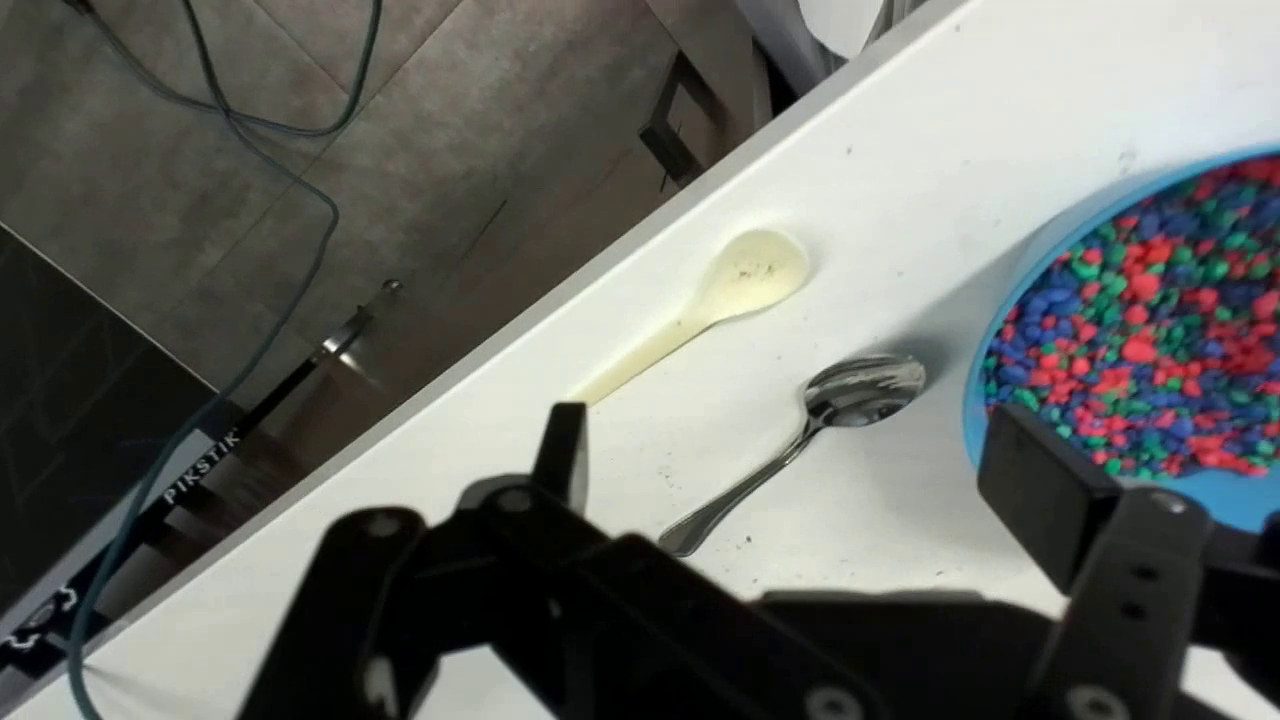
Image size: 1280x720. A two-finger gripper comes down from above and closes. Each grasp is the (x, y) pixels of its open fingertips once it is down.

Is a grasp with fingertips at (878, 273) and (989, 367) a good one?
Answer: No

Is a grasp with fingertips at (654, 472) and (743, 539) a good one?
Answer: No

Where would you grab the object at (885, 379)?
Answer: [[779, 358], [886, 440]]

